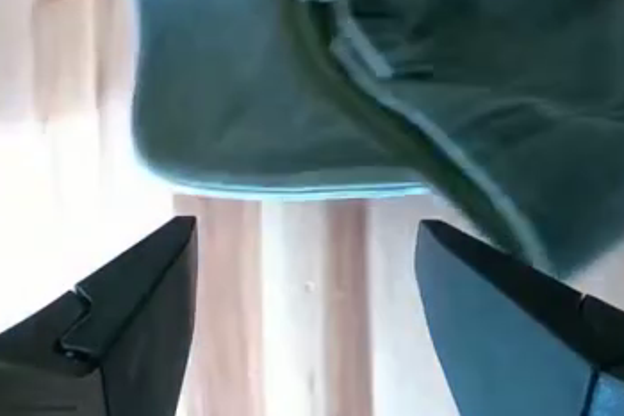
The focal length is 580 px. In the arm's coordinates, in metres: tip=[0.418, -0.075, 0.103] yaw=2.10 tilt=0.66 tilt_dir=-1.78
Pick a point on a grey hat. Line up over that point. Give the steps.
Grey hat: at (473, 0)
Spot straight below the gripper: (438, 226)
Gap right in the picture: about 0.017 m
Gap up in the picture: about 0.065 m
Picture right, in the arm's axes = (cos(yaw), sin(yaw)) = (cos(2.10), sin(2.10)) = (-0.505, 0.863)
Picture up, in the arm's axes = (-sin(yaw), cos(yaw)) = (-0.863, -0.505)
Move = gap right * picture right + gap up * picture up = 0.017 * (-0.505, 0.863) + 0.065 * (-0.863, -0.505) = (-0.065, -0.018) m
New position = tip + move = (0.418, -0.075) + (-0.065, -0.018) = (0.353, -0.093) m
Distance to move = sqrt((-0.065)^2 + (-0.018)^2) = 0.067 m
Lined up before moving (within 0.02 m)? 0.067 >= 0.02, so no
